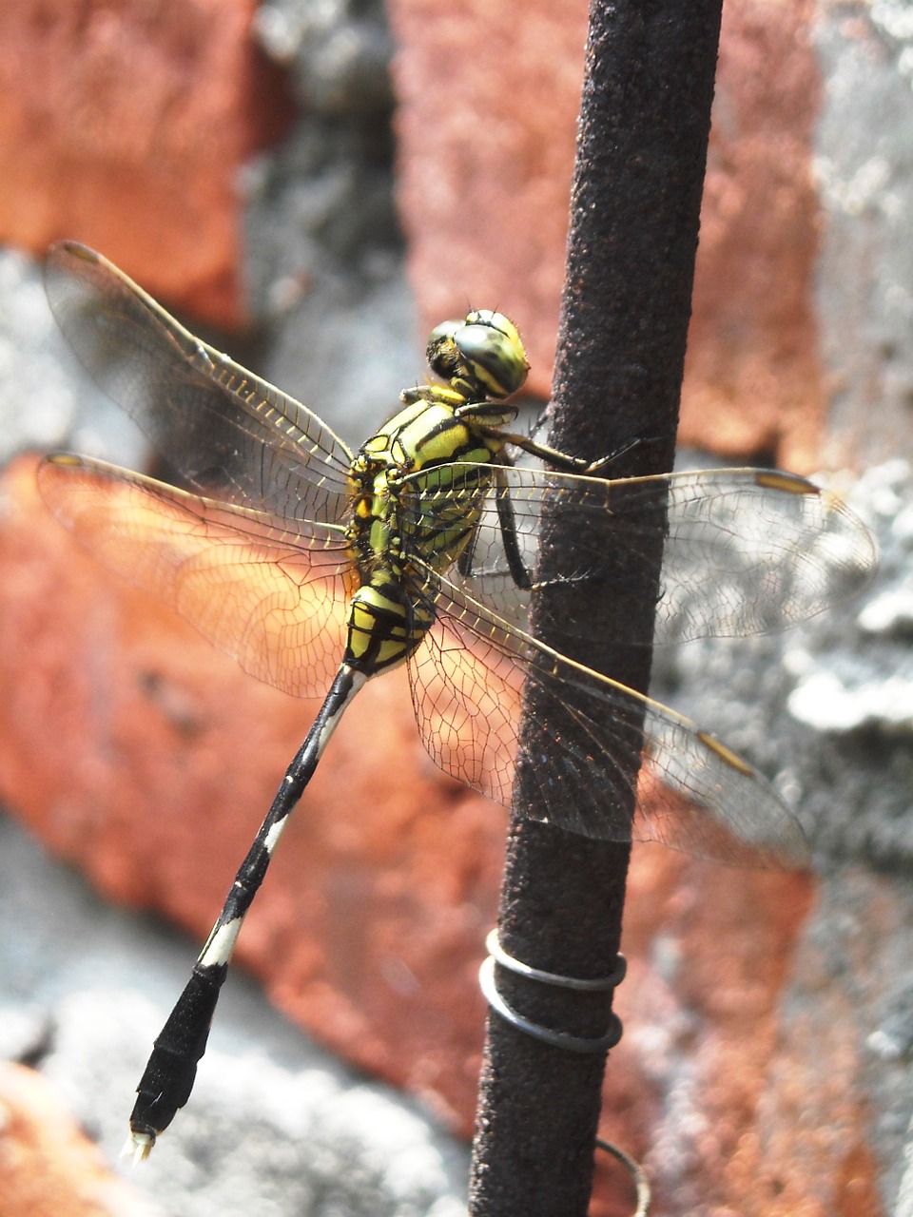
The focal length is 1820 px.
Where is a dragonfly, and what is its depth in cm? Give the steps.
Location: (433, 586)
Endpoints: (52, 454), (805, 841)
Span in the image = sqrt((805 - 52)^2 + (841 - 454)^2) = 847 px
Actual span ≈ 5.1 cm
Depth = focal length * actual span / span in the image = 1820 * 5.1 / 847 = 11.0 cm
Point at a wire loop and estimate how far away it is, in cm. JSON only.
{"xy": [559, 983], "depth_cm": 8.6}
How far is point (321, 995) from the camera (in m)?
0.134
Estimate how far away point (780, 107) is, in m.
0.112
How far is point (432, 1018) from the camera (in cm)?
12.7
